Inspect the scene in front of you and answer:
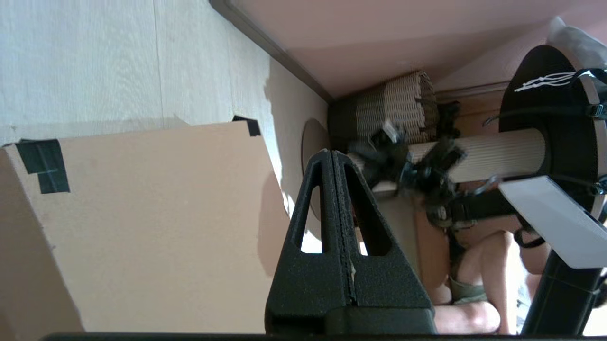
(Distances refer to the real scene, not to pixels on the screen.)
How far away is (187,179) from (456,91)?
1.217 m

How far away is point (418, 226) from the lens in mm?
1213

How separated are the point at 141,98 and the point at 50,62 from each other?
0.346 feet

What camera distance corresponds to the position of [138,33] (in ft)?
1.336

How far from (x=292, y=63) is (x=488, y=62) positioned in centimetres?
64.1

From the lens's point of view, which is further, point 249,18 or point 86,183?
point 249,18

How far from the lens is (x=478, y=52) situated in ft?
2.989

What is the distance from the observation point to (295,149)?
2.788 ft

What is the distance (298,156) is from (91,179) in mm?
645

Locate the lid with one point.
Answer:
(142,218)

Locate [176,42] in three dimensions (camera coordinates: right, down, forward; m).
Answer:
(-0.198, -0.202, 0.472)

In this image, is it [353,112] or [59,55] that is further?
[353,112]

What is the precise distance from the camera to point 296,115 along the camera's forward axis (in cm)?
88.4

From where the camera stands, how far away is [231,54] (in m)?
0.609

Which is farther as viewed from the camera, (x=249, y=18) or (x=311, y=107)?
(x=311, y=107)

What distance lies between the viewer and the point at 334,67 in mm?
929

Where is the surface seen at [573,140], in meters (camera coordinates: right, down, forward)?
(0.596, -0.074, 0.677)

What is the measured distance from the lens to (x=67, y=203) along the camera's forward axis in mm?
230
